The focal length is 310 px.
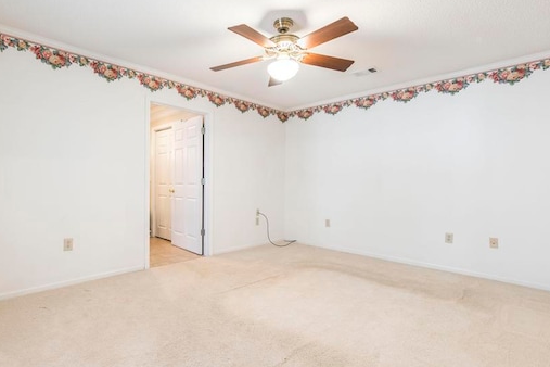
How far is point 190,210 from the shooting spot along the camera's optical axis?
4.44 m

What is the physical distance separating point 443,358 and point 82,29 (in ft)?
11.6

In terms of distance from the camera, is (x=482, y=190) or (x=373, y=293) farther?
(x=482, y=190)

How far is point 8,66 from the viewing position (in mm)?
2512

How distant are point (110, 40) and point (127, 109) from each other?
78cm

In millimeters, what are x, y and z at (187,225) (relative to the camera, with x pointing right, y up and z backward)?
(-1310, -616, -4531)

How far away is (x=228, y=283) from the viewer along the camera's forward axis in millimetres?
3079

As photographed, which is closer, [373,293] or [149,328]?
[149,328]

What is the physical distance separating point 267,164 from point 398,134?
198 cm

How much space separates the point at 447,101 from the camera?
3.77 meters

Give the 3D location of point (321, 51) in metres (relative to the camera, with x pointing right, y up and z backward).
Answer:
(0.44, 1.28, -3.06)

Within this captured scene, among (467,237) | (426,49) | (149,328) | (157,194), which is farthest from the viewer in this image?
(157,194)

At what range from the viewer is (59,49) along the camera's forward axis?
279cm

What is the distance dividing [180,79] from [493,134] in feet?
11.7

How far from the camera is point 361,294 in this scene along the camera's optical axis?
2.89 metres

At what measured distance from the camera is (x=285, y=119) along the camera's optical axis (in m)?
5.38

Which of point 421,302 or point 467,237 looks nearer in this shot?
point 421,302

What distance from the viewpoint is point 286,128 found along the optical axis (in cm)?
538

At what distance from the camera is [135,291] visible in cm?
279

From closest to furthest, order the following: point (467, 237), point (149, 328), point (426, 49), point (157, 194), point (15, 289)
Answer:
point (149, 328)
point (15, 289)
point (426, 49)
point (467, 237)
point (157, 194)

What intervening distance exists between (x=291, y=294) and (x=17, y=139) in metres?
2.76

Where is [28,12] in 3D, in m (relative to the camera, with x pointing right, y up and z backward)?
(-1.88, 1.30, -2.24)

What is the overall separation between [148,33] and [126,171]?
1475mm
